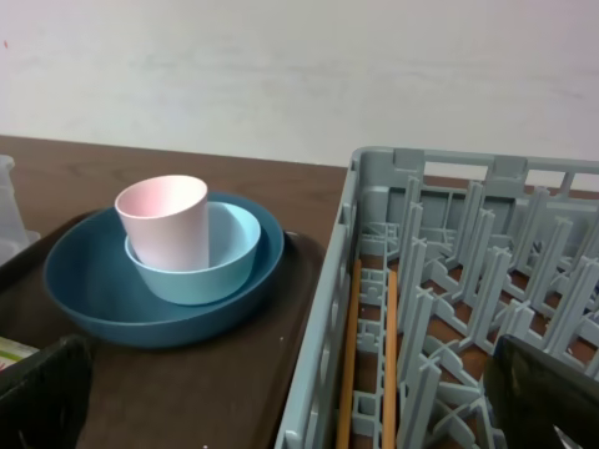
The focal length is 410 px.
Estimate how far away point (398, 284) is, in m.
0.351
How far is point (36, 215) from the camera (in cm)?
50.8
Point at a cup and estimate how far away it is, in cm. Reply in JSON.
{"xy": [160, 205], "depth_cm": 35.6}
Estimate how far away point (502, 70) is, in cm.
50.5
